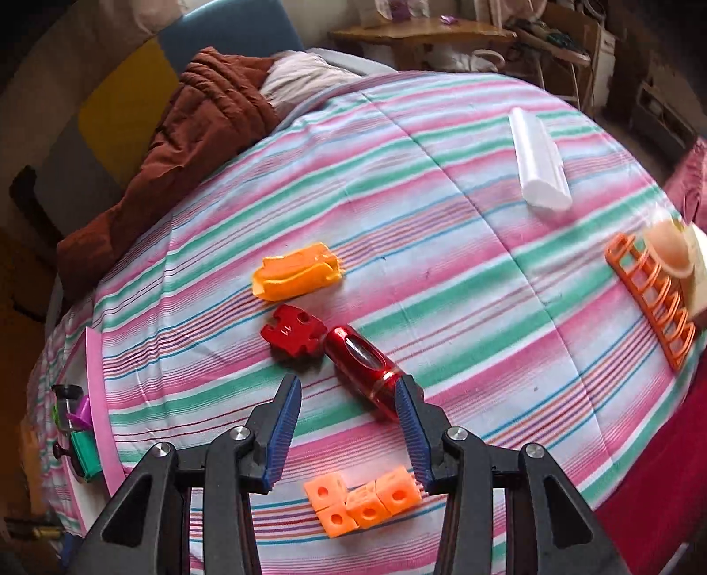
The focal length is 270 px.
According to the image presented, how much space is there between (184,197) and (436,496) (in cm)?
44.4

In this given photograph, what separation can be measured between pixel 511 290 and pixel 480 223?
0.063m

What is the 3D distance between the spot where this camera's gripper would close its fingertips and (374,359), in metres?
0.030

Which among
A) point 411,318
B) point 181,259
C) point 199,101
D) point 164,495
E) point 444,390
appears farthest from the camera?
point 199,101

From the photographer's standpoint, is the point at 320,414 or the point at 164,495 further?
the point at 320,414

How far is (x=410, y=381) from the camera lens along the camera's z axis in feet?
0.363

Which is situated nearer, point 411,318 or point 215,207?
point 411,318

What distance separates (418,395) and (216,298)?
20.4cm

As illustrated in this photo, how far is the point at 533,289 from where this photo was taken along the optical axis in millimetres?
163

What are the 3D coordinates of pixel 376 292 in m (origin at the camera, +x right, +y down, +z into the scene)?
(0.021, -0.012, 0.195)

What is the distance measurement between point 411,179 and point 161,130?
0.461m

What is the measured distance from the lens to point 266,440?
2.81 inches

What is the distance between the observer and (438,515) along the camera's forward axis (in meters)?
0.122

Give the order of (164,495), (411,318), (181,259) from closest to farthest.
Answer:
(164,495)
(411,318)
(181,259)

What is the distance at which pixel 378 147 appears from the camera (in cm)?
25.6

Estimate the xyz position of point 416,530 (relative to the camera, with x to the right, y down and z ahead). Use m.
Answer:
(0.042, 0.136, 0.121)

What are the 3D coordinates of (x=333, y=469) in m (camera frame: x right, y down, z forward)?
(-0.009, 0.103, 0.152)

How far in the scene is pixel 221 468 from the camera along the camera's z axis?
0.185 feet

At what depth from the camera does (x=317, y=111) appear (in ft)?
1.067

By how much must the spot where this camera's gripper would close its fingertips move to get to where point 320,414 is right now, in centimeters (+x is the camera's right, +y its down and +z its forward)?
(-1.9, 3.3, 4.0)

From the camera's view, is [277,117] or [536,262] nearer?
[536,262]

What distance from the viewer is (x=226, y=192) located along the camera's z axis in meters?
0.291

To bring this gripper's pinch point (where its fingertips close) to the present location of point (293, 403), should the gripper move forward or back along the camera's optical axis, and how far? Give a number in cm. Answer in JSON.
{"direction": "back", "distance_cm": 2.9}

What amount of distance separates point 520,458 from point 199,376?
23.1 centimetres

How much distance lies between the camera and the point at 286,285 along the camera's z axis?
7.63 inches

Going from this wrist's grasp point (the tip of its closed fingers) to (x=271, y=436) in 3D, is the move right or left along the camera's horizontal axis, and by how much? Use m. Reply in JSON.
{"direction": "left", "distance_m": 0.024}

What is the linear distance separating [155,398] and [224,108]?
0.401 metres
